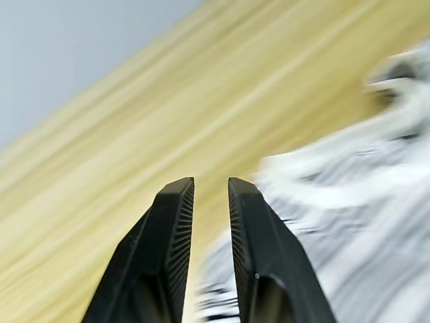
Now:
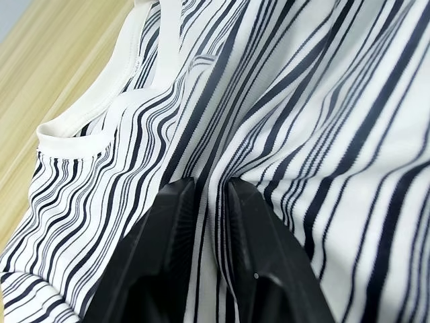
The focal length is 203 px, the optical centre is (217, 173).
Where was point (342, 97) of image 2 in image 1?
out of view
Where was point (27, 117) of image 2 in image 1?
[170, 148]
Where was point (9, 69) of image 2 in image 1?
[143, 99]
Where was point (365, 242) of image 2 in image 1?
out of view
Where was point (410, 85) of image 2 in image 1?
out of view
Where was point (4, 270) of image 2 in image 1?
hidden
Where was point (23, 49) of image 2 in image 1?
[157, 87]
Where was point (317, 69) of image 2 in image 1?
out of view
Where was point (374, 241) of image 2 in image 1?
out of view
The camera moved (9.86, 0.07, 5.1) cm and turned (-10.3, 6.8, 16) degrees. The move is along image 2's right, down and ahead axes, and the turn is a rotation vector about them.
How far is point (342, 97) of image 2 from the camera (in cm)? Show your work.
Same point in image 1: out of view, so can't triangulate
Depth by eye ≈ 7.9 cm
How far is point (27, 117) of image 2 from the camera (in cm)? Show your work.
Same point in image 1: (170, 148)
Lens distortion: small
With the camera's turn undone = (170, 148) rotated by (10.3, -6.8, -16) degrees = (131, 127)
Shift in x = 131 - 27 = 104 px
Pixels from centre = 131 - 217 = -86 px
Depth = (focal length × move right - pixels from centre × move ahead) / shift = (203 × 9.86 - (-86) × 5.1) / 104 = (2001.58 - (-438.6)) / 104 = 2440.18 / 104 = 23.5 cm
